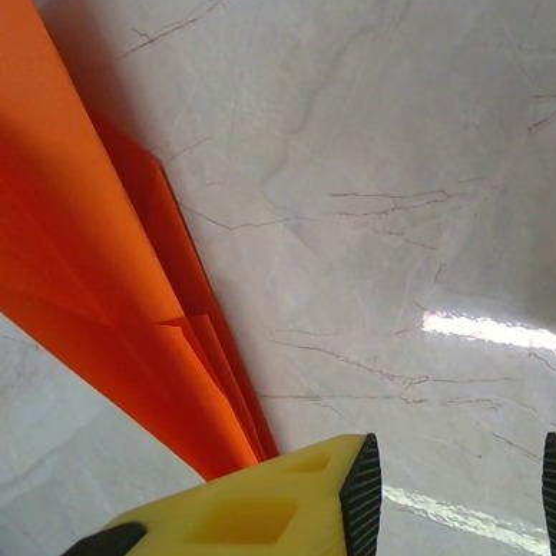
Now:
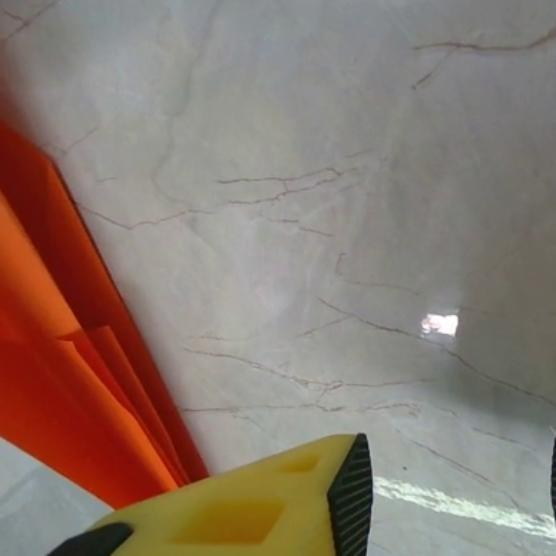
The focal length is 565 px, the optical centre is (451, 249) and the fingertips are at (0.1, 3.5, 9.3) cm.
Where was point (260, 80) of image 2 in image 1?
[382, 110]
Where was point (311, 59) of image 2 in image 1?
[435, 97]
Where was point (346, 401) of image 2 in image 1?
[429, 395]
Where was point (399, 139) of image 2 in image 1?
[510, 171]
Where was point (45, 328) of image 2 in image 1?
[145, 313]
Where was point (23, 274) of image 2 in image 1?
[131, 265]
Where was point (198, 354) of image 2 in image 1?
[285, 346]
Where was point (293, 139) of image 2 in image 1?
[407, 163]
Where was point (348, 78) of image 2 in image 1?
[469, 115]
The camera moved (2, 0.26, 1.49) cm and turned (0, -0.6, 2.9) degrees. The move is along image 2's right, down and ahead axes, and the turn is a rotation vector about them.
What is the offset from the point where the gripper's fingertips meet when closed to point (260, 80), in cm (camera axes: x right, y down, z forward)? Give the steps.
Same point in image 1: (382, 110)
Lens distortion: small
Corrected for the turn = (382, 110) rotated by (0, 0.6, -2.9) degrees = (381, 114)
Parallax in x = 381 - 260 = 121 px
Pixels from centre = 381 - 451 = -70 px
Depth = (focal length · move right - pixels from centre · move ahead) / parallax = (565 · 2 - (-70) · 1.49) / 121 = (1130 - (-104.3)) / 121 = 1234.3 / 121 = 10.2 cm
Right of the camera = (x - centre x) · depth / focal length = (260 - 451) · 10.2 / 565 = -3.4 cm
Down from the camera = (y - centre y) · depth / focal length = (80 - 249) · 10.2 / 565 = -3.1 cm
From the fingertips = (right, down, depth) - fingertips = (-3.4, -3.1, 10.2) - (0.1, 3.5, 9.3) = (-3.5, -6.6, 0.9) cm
Would closing now pinch that exact spot? no
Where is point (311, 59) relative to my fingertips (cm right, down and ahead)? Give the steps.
Same point in image 1: (435, 97)
Lens distortion: small
Corrected for the turn = (435, 97) rotated by (0, 0.6, -2.9) degrees = (433, 98)
Parallax in x = 433 - 311 = 122 px
Pixels from centre = 433 - 451 = -18 px
Depth = (focal length · move right - pixels from centre · move ahead) / parallax = (565 · 2 - (-18) · 1.49) / 122 = (1130 - (-26.82)) / 122 = 1156.82 / 122 = 9.5 cm
Right of the camera = (x - centre x) · depth / focal length = (311 - 451) · 9.5 / 565 = -2.4 cm
Down from the camera = (y - centre y) · depth / focal length = (59 - 249) · 9.5 / 565 = -3.2 cm
From the fingertips = (right, down, depth) - fingertips = (-2.4, -3.2, 9.5) - (0.1, 3.5, 9.3) = (-2.5, -6.7, 0.2) cm
Would closing now pinch that exact spot? no
